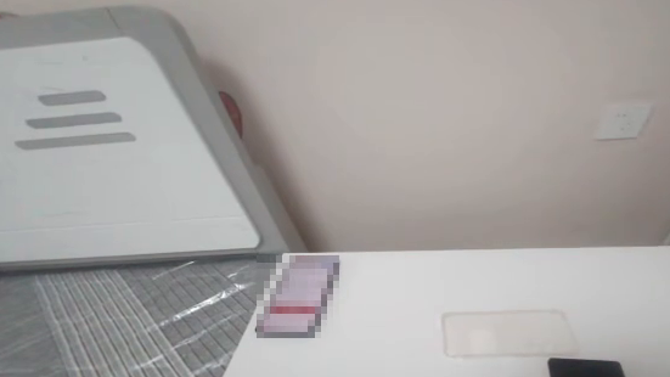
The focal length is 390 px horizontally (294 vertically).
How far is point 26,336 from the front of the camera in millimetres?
818

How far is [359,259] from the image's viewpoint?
56.3 cm

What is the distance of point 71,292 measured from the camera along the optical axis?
0.92m

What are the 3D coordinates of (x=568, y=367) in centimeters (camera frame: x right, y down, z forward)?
(23.6, 24.1, 32.8)

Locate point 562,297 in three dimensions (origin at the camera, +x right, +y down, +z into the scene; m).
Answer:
(0.281, 0.178, 0.421)

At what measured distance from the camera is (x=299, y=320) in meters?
0.48

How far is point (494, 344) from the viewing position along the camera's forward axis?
38.5cm

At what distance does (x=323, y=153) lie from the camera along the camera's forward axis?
81.2 cm

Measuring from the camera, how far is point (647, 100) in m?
0.72

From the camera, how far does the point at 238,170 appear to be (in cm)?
75.1

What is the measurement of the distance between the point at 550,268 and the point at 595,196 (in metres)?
0.44

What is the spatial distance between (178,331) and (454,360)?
0.56 meters

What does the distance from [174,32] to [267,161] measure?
307mm

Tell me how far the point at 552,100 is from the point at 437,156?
26.3cm

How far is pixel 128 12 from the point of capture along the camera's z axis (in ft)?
2.07

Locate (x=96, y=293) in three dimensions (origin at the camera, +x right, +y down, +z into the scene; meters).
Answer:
(-0.511, 0.311, 0.896)
